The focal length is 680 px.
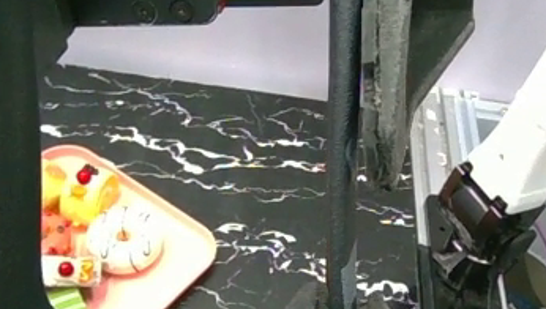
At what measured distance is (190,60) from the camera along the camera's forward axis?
85.5 cm

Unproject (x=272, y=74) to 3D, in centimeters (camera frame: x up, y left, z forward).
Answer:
(9.6, -0.2, 85.4)

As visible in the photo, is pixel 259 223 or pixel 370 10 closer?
pixel 370 10

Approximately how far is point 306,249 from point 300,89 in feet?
0.797

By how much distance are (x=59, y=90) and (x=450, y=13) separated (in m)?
0.730

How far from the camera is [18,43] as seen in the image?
0.141 meters

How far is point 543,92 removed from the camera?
50.4 cm

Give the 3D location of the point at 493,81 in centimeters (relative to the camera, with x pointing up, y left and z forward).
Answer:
(9.5, -28.6, 87.1)

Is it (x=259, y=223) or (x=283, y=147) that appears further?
(x=283, y=147)

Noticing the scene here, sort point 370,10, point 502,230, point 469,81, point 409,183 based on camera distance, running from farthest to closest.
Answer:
point 469,81
point 409,183
point 502,230
point 370,10

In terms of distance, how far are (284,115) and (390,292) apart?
26.5cm

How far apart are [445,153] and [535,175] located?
27.7 centimetres

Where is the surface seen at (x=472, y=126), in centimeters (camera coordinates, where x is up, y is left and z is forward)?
(3.5, -25.4, 84.9)

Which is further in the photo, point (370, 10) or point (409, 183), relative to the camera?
point (409, 183)

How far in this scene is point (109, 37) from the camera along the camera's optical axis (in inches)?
33.45

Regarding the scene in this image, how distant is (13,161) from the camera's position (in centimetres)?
14.4

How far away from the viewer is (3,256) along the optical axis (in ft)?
0.481

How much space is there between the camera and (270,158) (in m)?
0.779

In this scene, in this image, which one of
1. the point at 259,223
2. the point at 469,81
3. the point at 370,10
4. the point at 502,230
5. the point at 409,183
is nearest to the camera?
the point at 370,10

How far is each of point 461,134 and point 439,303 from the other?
26.4 centimetres

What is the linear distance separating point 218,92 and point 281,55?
8.8 cm

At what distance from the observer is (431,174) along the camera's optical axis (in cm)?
78.6

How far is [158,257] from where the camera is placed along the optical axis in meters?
0.664
